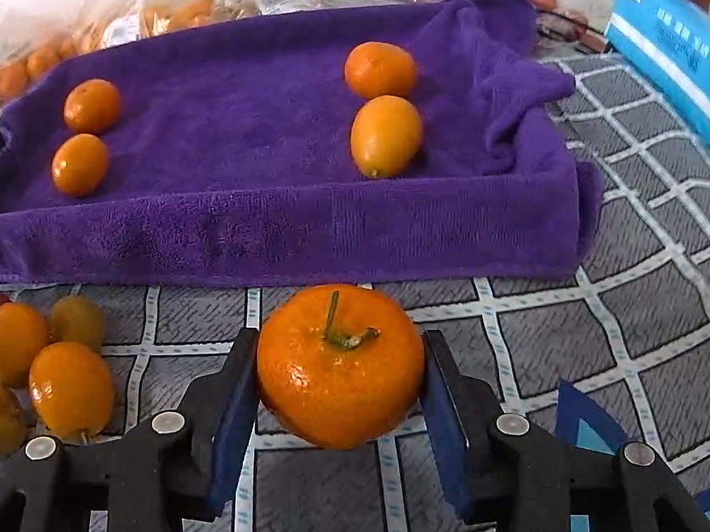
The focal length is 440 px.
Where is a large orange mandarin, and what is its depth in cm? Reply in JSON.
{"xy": [338, 350], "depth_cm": 9.6}
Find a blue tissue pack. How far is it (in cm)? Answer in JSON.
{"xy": [693, 81], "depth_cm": 19.0}
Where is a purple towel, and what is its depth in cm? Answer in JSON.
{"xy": [216, 164], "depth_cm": 21.5}
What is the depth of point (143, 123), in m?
0.259
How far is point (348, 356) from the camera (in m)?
0.095
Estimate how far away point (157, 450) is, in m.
0.066
